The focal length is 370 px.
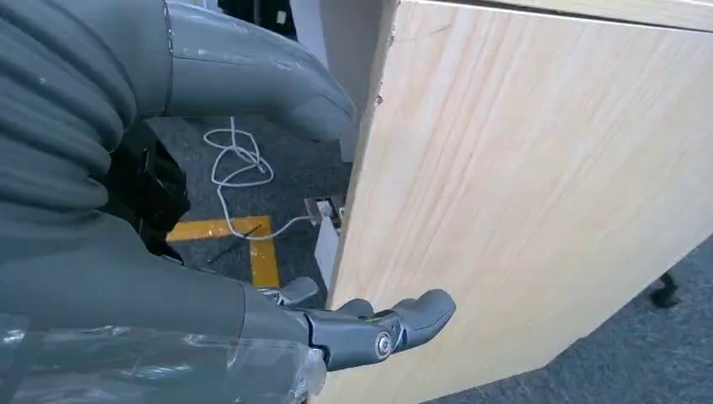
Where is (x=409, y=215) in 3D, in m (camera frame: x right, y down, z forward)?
(0.044, 0.009, 0.308)

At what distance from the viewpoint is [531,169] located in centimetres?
31.2

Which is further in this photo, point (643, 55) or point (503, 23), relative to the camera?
point (643, 55)

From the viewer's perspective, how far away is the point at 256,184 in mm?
1147

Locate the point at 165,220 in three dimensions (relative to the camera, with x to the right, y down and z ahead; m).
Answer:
(-0.256, 0.020, 0.483)

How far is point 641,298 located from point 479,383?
2.204 feet

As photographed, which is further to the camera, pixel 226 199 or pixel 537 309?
pixel 226 199

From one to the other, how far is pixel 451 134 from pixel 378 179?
0.06 metres

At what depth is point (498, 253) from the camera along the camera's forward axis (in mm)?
401

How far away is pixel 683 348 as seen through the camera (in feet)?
3.23

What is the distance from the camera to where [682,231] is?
50.3 cm

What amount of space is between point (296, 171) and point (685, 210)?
3.295 ft

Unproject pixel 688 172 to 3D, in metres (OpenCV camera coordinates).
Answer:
(0.362, -0.035, 0.394)

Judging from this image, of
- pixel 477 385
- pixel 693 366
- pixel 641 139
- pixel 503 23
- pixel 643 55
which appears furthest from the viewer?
pixel 693 366

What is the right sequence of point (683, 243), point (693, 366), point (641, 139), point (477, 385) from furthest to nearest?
point (693, 366) > point (477, 385) > point (683, 243) > point (641, 139)

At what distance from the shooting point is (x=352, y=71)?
102.6 centimetres

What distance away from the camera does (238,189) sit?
111.3cm

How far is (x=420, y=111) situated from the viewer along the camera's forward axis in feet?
0.77

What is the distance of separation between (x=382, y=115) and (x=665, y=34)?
0.21 metres

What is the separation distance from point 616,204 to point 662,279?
92.2cm

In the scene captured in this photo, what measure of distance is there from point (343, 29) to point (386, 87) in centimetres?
81.3

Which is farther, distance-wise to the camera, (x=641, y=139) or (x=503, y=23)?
(x=641, y=139)

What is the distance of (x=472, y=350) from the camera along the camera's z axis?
1.997 ft
